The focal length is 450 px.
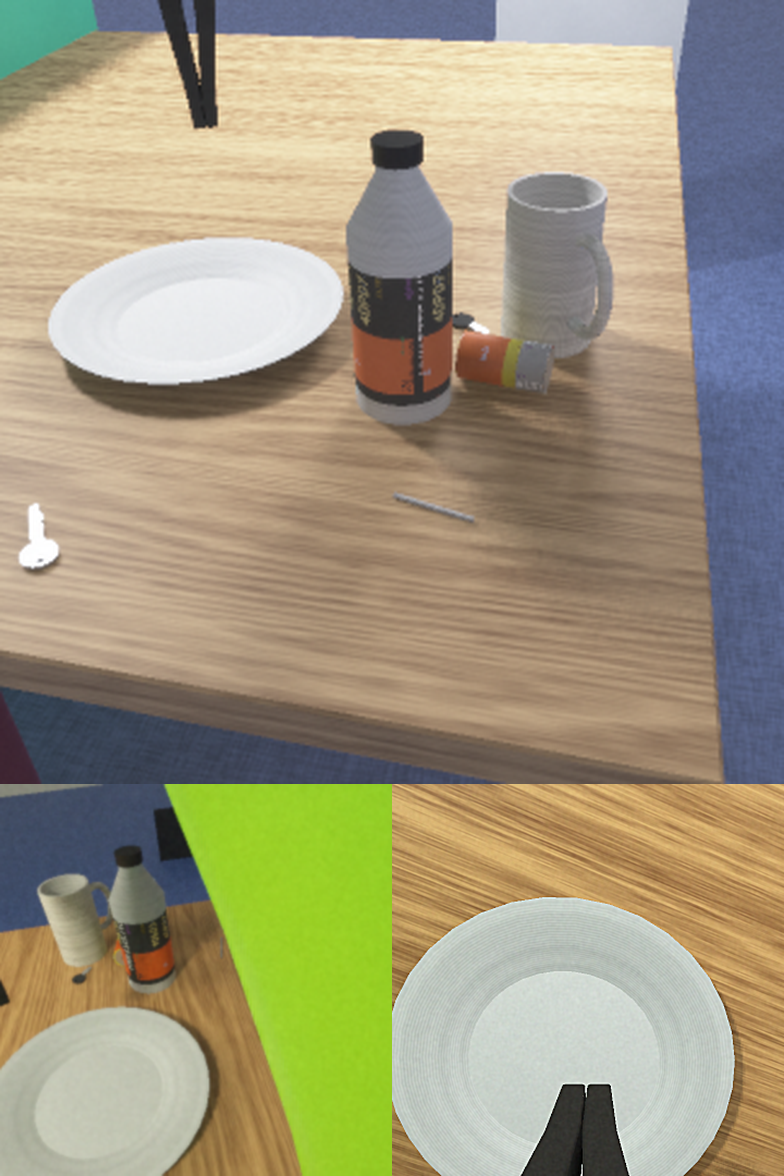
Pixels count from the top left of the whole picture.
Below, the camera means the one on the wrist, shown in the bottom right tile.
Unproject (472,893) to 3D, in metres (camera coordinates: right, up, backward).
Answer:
(-0.071, 0.054, -0.289)

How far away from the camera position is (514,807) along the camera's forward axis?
0.276 m

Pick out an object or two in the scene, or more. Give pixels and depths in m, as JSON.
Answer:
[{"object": "plate", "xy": [551, 1028], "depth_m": 0.302}]

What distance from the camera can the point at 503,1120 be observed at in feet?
1.048

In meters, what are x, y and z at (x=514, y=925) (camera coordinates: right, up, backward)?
(-0.044, 0.032, -0.277)

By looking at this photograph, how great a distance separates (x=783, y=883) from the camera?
277 mm

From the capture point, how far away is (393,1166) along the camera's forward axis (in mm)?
336

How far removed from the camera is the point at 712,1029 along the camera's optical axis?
28.4 cm

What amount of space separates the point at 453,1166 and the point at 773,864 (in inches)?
11.35

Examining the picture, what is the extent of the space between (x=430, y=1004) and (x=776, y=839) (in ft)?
0.779

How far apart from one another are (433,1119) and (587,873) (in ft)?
0.621

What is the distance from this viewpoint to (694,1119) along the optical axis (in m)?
0.300

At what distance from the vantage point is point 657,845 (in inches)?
10.87

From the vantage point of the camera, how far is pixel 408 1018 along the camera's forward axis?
0.293 m

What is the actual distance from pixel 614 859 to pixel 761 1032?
0.151 metres
